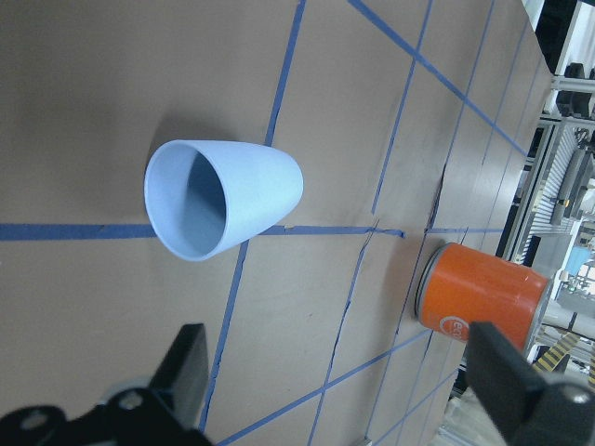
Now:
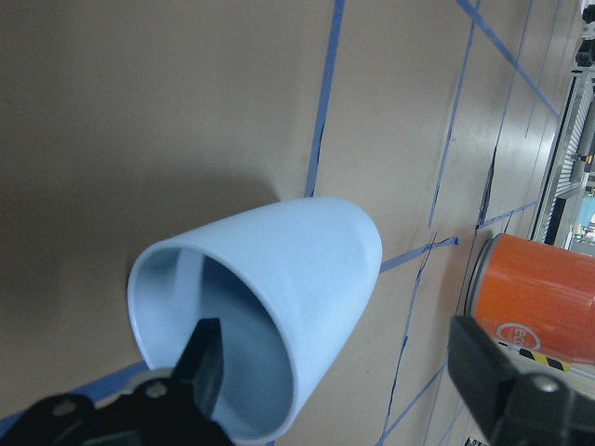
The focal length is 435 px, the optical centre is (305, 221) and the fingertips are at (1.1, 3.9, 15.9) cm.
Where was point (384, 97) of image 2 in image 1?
[329, 100]
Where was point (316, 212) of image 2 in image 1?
[262, 151]
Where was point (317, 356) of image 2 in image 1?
[241, 219]
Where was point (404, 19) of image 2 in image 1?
[347, 49]
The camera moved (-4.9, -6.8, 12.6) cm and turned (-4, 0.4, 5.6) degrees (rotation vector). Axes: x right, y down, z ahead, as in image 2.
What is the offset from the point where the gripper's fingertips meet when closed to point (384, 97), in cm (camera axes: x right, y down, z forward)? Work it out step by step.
In image 1: (329, 100)
Lens distortion: small
With the camera's turn undone = (329, 100) rotated by (4, -0.4, -5.6) degrees = (313, 65)
Shift in x = 313 - 384 = -71 px
Pixels from centre = 313 - 305 = 8 px
Depth = (focal length · move right - pixels from centre · move ahead) / shift = (435 · (-4.9) - 8 · 12.6) / (-71) = (-2131.5 - 100.8) / (-71) = -2232.3 / (-71) = 31.4 cm
Right of the camera = (x - centre x) · depth / focal length = (384 - 305) · 31.4 / 435 = 5.7 cm
Down from the camera = (y - centre y) · depth / focal length = (97 - 221) · 31.4 / 435 = -9.0 cm
From the fingertips = (right, down, depth) - fingertips = (5.7, -9.0, 31.4) - (1.1, 3.9, 15.9) = (4.6, -12.9, 15.5) cm
Between the fingers? no
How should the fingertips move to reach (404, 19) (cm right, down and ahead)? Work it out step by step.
In image 1: (347, 49)
Lens distortion: small
With the camera's turn undone = (347, 49) rotated by (4, -0.4, -5.6) degrees = (326, 10)
Shift in x = 326 - 404 = -78 px
Pixels from centre = 326 - 305 = 21 px
Depth = (focal length · move right - pixels from centre · move ahead) / shift = (435 · (-4.9) - 21 · 12.6) / (-78) = (-2131.5 - 264.6) / (-78) = -2396.1 / (-78) = 30.7 cm
Right of the camera = (x - centre x) · depth / focal length = (404 - 305) · 30.7 / 435 = 7.0 cm
Down from the camera = (y - centre y) · depth / focal length = (19 - 221) · 30.7 / 435 = -14.3 cm
From the fingertips = (right, down, depth) - fingertips = (7.0, -14.3, 30.7) - (1.1, 3.9, 15.9) = (5.9, -18.2, 14.8) cm
Between the fingers? no
